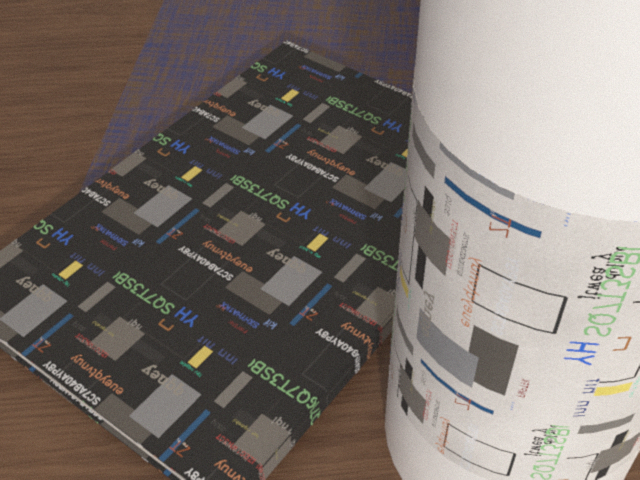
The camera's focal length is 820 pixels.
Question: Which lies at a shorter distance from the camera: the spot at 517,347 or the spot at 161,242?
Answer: the spot at 517,347

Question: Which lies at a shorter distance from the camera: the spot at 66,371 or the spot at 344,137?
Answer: the spot at 66,371

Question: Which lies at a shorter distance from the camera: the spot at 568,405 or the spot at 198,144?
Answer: the spot at 568,405

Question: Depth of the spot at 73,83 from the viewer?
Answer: 17.9 in

